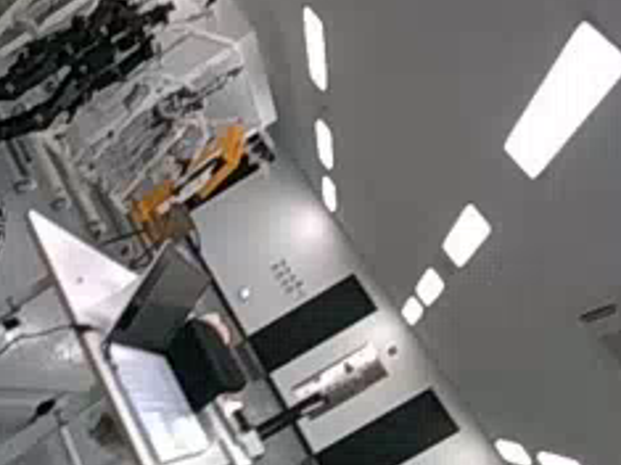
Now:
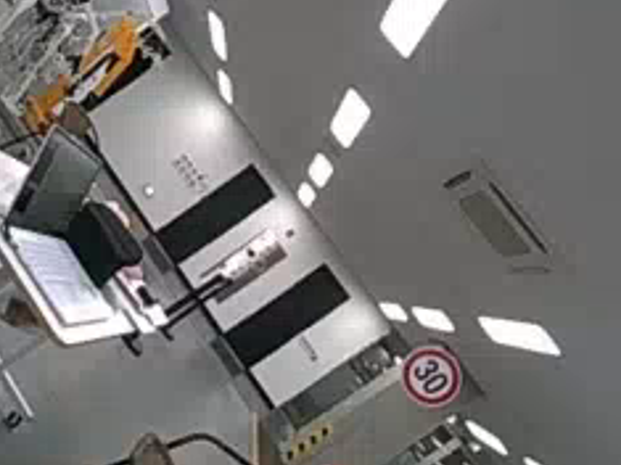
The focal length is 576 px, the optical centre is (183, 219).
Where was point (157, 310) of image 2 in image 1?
[252, 437]
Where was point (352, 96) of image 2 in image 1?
[471, 213]
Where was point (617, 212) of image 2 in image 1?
out of view
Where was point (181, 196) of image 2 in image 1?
[277, 302]
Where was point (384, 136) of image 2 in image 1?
[507, 256]
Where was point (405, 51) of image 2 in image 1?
[533, 171]
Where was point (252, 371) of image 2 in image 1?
out of view
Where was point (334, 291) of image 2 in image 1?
[441, 421]
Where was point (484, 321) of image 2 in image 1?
out of view
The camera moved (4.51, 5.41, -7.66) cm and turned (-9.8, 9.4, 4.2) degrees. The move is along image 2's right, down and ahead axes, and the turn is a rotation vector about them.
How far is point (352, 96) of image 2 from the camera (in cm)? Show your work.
In image 1: (471, 213)
Lens distortion: small
With the camera's turn undone = (471, 213) rotated by (9.8, -9.4, -4.2) degrees = (360, 100)
Disparity in x = 360 - 352 = 8 px, too small to triangulate
Estimated depth ≈ 487.5 cm
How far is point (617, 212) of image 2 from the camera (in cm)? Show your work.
In image 1: out of view, so can't triangulate
Estimated depth ≈ 285.6 cm
